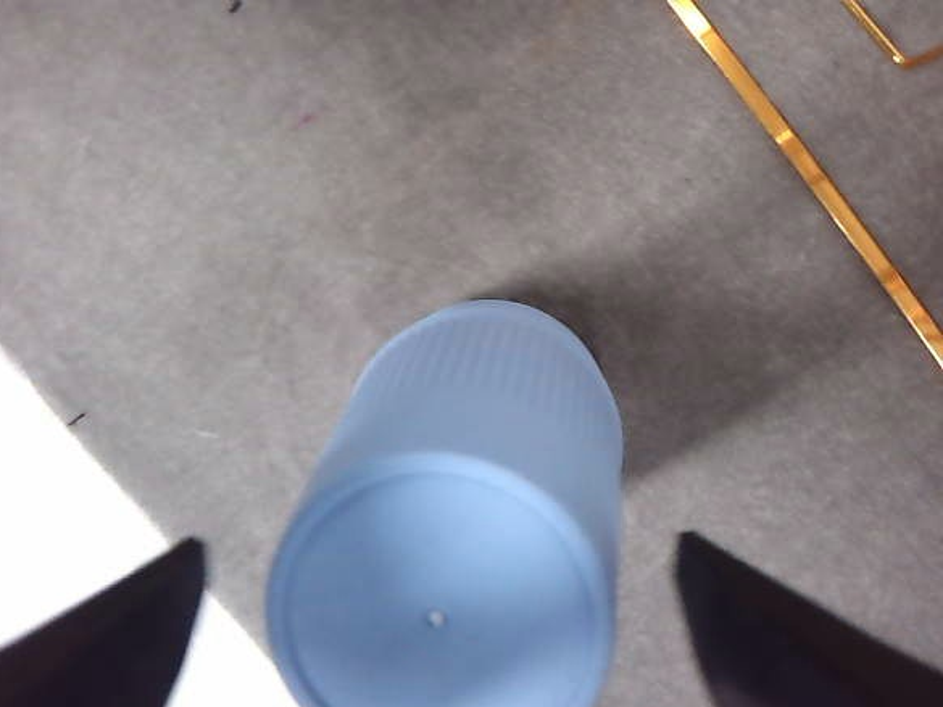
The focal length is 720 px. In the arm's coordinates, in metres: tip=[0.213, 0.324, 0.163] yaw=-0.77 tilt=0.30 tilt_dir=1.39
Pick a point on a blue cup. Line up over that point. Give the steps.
Blue cup: at (439, 596)
Where the gripper would land: (446, 558)
Error right in the image ≈ 0.000 m
Error up in the image ≈ -0.003 m
Image right, in the arm's axes = (cos(yaw), sin(yaw)) = (cos(-0.77), sin(-0.77)) = (0.718, -0.696)
Image up, in the arm's axes = (-sin(yaw), cos(yaw)) = (0.696, 0.718)
Move = error right × image right + error up × image up = 0.000 × (0.718, -0.696) + (-0.003) × (0.696, 0.718) = (-0.002, -0.002) m
New position = tip + move = (0.213, 0.324) + (-0.002, -0.002) = (0.211, 0.322) m
Distance to move = √((-0.002)² + (-0.002)²) = 0.003 m
Lined up before the move (within 0.02 m)? 0.003 < 0.02, so yes
